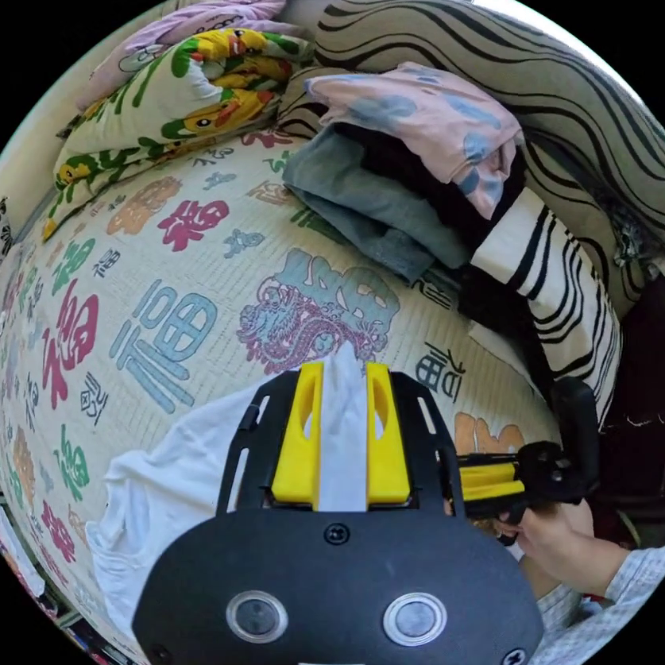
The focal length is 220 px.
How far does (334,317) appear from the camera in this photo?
26.7 centimetres

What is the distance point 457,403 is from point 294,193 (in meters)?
0.42

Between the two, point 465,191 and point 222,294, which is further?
point 222,294

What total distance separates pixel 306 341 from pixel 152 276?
260 millimetres

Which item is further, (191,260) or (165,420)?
(191,260)

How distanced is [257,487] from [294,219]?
354 millimetres

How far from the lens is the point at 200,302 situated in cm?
25.9

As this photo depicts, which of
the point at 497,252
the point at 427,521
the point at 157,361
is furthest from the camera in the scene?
the point at 157,361

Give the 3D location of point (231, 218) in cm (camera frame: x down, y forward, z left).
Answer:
(-18.9, 32.1, 16.4)

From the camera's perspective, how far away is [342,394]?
0.23 metres

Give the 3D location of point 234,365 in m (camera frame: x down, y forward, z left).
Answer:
(0.035, 0.233, 0.109)

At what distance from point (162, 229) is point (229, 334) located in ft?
0.87

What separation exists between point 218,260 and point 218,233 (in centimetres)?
5.8

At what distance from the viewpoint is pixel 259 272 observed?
0.28 m

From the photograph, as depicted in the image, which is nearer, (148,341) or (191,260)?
(148,341)

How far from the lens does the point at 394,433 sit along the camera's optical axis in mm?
75

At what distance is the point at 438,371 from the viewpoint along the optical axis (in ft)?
0.84

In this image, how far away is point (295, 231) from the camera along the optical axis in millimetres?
317

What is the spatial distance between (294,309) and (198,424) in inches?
6.78

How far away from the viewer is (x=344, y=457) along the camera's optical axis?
0.684 feet

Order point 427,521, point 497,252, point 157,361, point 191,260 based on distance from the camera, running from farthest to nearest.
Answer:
point 191,260 → point 157,361 → point 497,252 → point 427,521

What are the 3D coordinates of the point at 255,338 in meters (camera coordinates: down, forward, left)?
(0.005, 0.248, 0.088)

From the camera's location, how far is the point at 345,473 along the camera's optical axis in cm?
20.2
